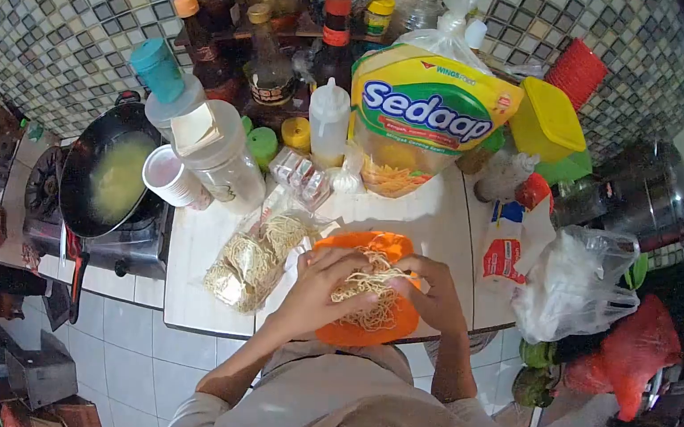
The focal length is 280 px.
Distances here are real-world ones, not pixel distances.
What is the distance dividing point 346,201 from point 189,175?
273 millimetres

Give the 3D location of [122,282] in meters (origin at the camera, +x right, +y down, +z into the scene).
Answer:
(-0.622, 0.201, 0.576)

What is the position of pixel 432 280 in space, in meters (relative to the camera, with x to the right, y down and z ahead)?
(0.104, 0.075, 0.293)

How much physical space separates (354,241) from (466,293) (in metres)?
0.251

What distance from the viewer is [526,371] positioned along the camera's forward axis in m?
1.148

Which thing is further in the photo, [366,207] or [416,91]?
[366,207]

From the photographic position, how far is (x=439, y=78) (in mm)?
263

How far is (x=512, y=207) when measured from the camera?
1.554ft

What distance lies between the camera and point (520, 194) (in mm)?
482

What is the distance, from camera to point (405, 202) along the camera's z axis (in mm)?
505

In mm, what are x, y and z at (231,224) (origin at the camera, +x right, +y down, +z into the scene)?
(-198, 20, 464)

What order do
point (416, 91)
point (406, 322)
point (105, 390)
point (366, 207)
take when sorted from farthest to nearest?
point (105, 390), point (366, 207), point (406, 322), point (416, 91)

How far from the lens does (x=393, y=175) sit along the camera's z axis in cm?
41.6

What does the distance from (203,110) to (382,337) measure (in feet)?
1.350

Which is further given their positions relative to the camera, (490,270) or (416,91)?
(490,270)

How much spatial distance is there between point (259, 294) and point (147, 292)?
17.52 inches

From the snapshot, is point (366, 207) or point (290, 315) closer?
point (290, 315)

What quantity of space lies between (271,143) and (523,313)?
0.568m

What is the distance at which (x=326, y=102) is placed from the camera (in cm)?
33.0

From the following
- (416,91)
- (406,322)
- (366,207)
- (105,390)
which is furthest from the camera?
(105,390)

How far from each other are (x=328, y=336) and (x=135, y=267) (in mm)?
478

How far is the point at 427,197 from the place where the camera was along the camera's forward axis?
1.669ft

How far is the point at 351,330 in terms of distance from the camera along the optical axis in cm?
41.0
